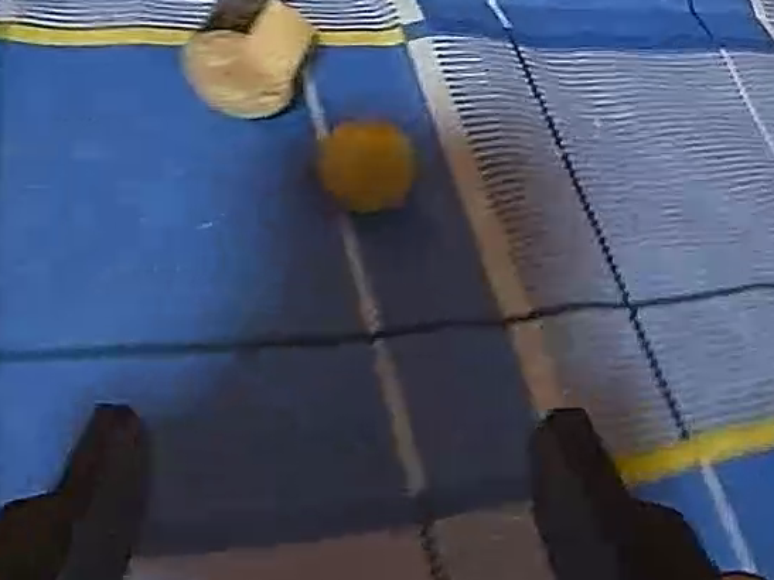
Prompt: Before the grasp: does the yellowish fruit at [362, 156] fit within a 50 millimeters grip aperture? Answer in JSON.
Response: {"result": true}

Prompt: Depth to the yellowish fruit at [362, 156], please. (in mm) Answer in JSON.
Response: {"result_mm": 227}

